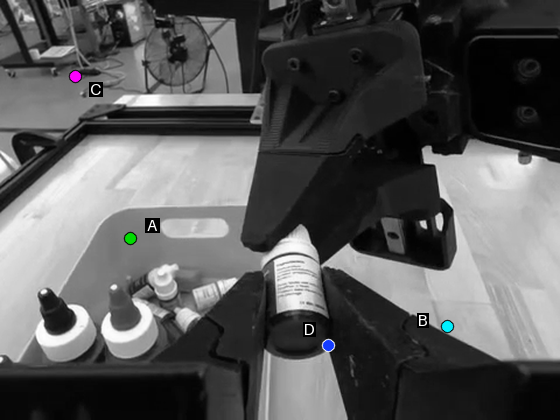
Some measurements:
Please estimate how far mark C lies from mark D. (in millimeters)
4485 millimeters
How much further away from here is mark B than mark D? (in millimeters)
207 millimeters
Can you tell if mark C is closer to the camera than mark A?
No
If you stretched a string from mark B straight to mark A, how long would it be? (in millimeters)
267 millimeters
